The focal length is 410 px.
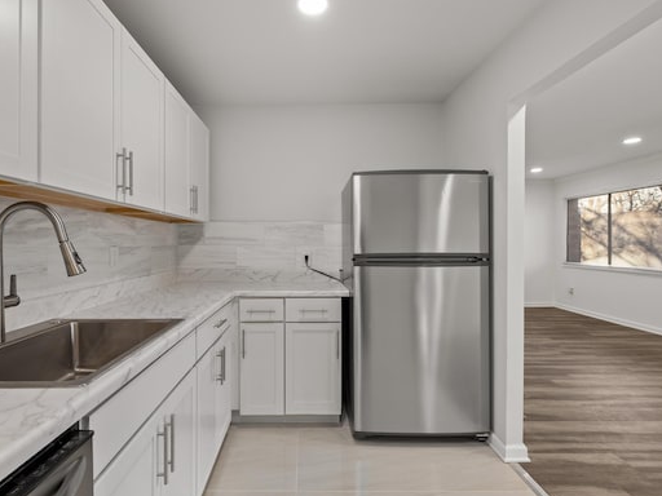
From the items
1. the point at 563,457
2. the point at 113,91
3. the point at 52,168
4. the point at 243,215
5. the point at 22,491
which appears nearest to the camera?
the point at 22,491

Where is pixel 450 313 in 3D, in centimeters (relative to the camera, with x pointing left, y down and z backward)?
(-73, 40, -259)

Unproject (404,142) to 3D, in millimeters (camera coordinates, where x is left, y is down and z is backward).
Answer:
(-625, -916, -3624)

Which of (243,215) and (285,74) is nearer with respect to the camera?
(285,74)

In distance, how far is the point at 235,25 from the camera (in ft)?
7.31

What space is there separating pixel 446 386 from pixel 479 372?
0.72 ft

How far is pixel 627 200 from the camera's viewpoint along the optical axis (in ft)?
21.9

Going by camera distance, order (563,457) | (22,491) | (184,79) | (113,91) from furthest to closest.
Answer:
1. (184,79)
2. (563,457)
3. (113,91)
4. (22,491)

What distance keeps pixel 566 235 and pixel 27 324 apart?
8434 mm

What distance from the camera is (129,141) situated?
5.89 feet

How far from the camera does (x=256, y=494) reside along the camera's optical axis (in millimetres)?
2063

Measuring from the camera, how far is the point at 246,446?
2541mm

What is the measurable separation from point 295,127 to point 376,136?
2.33 feet

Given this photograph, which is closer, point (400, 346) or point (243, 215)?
point (400, 346)

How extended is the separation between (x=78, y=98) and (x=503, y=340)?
244 centimetres

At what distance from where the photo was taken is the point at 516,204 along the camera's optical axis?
2.47 m

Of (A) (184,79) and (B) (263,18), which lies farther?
(A) (184,79)

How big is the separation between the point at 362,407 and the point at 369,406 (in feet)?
0.13

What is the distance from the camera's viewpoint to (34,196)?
1501 millimetres

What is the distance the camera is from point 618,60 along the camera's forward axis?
112 inches

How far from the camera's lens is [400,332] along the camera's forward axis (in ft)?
8.48

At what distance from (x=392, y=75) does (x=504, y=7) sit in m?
0.96

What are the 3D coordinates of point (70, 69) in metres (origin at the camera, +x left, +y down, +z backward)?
(0.86, -0.59, -1.31)
